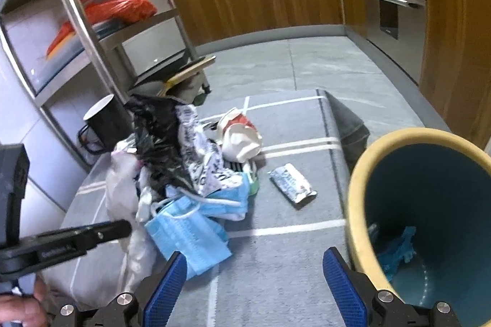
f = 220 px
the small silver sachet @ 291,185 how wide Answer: 30 mm
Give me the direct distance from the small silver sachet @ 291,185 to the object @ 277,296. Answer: 118 mm
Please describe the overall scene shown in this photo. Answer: A gripper's two blue-padded fingers reach in from the bottom edge towards a surface covered with a grey, white-striped cloth. A heap of discarded items, including a blue face mask and crumpled plastic, lies on the cloth, with a small silver packet beside it. A bin with a yellowish rim stands to the right, and a metal rack, a tiled floor and wooden panels are visible in the background.
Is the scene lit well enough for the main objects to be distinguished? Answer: Yes, the lighting is sufficient to distinguish the main objects.
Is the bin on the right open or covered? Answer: The bin is open, with no lid over its top.
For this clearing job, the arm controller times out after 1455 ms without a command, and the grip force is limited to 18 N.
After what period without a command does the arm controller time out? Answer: The arm controller times out after 1455 ms without a command.
